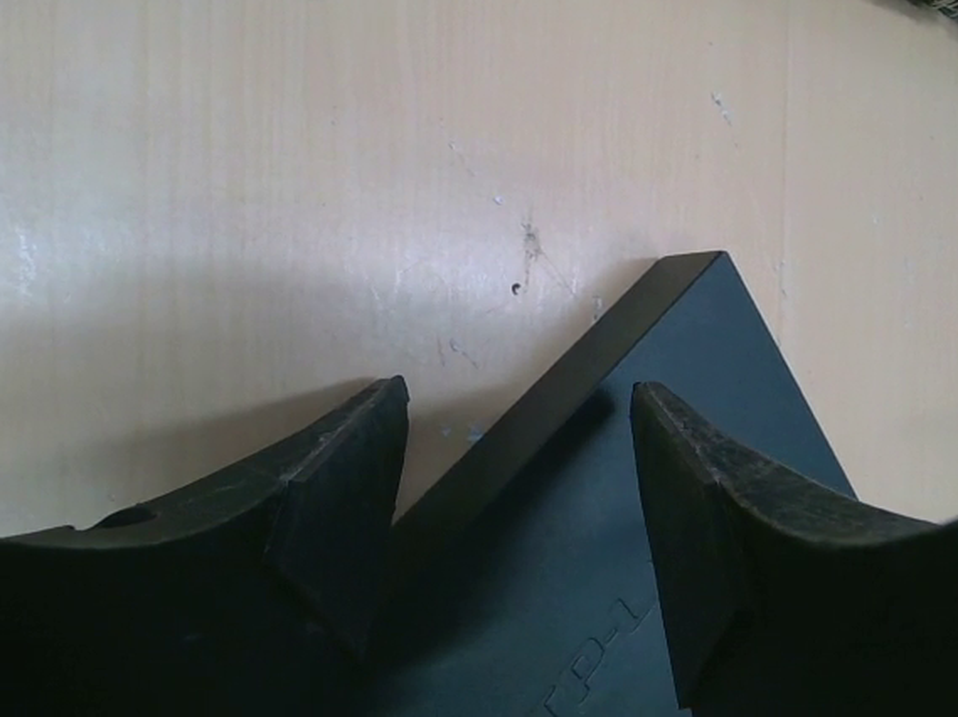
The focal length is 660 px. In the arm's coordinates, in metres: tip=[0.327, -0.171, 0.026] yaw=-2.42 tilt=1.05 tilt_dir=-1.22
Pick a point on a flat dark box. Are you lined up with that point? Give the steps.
Flat dark box: pixel (721, 350)
Spot straight below the gripper: (485, 391)
Offset right in the image ≈ 0.068 m
Offset up in the image ≈ 0.009 m
Image right, in the arm's axes = (cos(yaw), sin(yaw)) = (cos(-2.42), sin(-2.42)) = (-0.751, -0.661)
Image up, in the arm's axes = (-sin(yaw), cos(yaw)) = (0.661, -0.751)
Move = offset right × image right + offset up × image up = 0.068 × (-0.751, -0.661) + 0.009 × (0.661, -0.751) = (-0.045, -0.052) m
Goal = tip + move = (0.327, -0.171) + (-0.045, -0.052) = (0.282, -0.223) m
Length of the move = √((-0.045)² + (-0.052)²) = 0.069 m
Lined up (within 0.02 m)? 0.069 ≥ 0.02, so no
